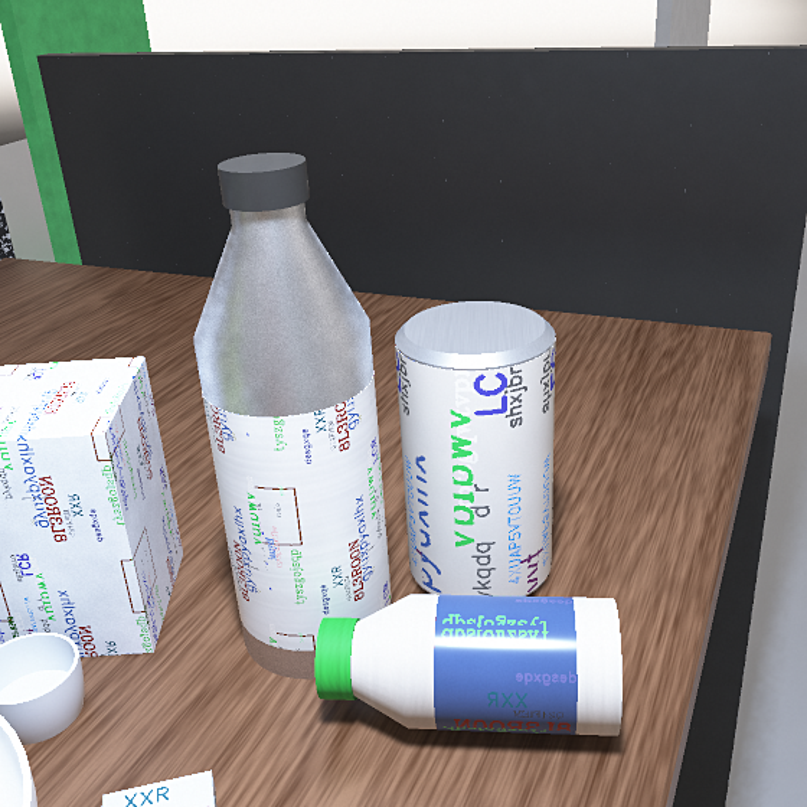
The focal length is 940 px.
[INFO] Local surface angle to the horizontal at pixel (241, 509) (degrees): 90 deg
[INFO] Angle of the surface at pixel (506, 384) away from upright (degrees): 0 deg
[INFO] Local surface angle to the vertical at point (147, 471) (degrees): 0 deg
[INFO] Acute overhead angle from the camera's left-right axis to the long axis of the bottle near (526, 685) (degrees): 6 deg
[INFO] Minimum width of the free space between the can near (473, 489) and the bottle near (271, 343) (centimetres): 1.6 centimetres
